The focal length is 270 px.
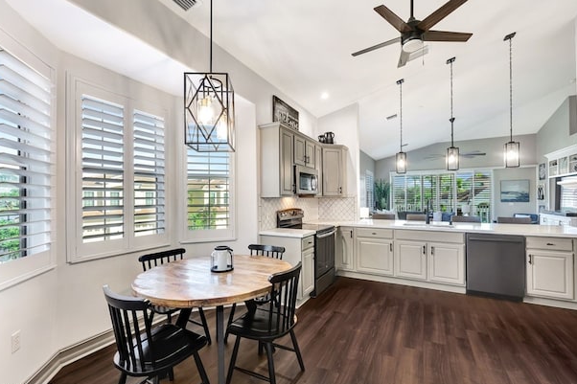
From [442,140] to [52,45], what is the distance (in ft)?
33.4

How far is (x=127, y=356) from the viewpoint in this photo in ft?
5.01

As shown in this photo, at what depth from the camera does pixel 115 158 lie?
264 centimetres

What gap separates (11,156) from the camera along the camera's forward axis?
1812 millimetres

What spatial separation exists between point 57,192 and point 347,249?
365 cm

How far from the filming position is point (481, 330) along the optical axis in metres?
2.65

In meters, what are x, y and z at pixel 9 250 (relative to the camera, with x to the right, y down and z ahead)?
(-1.81, 0.38, 1.81)

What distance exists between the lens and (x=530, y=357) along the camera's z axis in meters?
2.20

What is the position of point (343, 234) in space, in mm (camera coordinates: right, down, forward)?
(901, 688, 4392)

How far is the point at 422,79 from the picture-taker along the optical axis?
14.7ft

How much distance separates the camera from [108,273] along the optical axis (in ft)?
8.38

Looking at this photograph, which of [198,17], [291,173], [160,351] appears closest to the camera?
[160,351]

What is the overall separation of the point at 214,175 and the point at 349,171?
8.76 ft

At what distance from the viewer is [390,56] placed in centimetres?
355

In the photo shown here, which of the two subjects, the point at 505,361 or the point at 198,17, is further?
the point at 198,17

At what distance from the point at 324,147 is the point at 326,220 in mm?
1367

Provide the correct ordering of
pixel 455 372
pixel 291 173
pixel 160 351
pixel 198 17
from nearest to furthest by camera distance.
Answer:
1. pixel 160 351
2. pixel 455 372
3. pixel 198 17
4. pixel 291 173

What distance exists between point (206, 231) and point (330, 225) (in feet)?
6.12

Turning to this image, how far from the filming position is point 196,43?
273 cm

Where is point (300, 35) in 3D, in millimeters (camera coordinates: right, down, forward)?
(133, -1682, 2964)

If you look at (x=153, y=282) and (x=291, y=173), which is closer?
(x=153, y=282)

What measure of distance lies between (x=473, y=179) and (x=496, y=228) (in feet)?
21.0

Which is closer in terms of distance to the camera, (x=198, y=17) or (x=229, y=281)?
(x=229, y=281)
